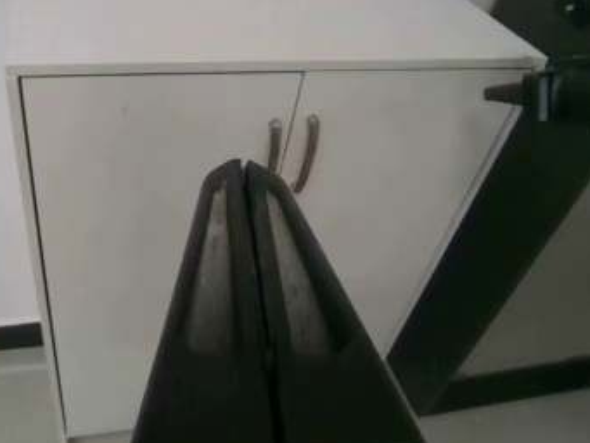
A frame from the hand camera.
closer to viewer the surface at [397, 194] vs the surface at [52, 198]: surface at [52, 198]
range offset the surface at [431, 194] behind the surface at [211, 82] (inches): 7
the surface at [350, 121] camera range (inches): 19
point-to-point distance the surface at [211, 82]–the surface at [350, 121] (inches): 5
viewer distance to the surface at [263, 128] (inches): 18
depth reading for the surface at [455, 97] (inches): 20
